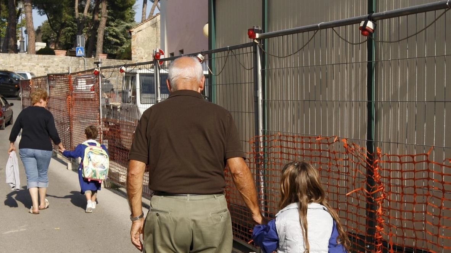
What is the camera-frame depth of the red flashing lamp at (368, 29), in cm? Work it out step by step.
Opposite edges: (358, 28), (375, 28)
True size across the line of sight ~ 12.0 cm
Size in pixels = 375 - 358 = 17 px
Focal length ~ 510 px
Distance from the camera = focal length * true size / size in pixels = 510 * 12.0 / 17 = 360.0 cm
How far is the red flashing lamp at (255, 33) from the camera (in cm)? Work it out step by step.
Opposite edges: (247, 32), (262, 32)
True size across the line of sight ~ 14.6 cm
Size in pixels = 262 - 247 = 15 px
Distance from the camera = focal length * true size / size in pixels = 510 * 14.6 / 15 = 496.4 cm
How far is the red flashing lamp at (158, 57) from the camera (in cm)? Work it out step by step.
Opposite edges: (159, 48), (159, 65)
True size across the line of sight ~ 23.4 cm
Size in pixels = 65 - 48 = 17 px
Distance from the camera = focal length * true size / size in pixels = 510 * 23.4 / 17 = 702.0 cm
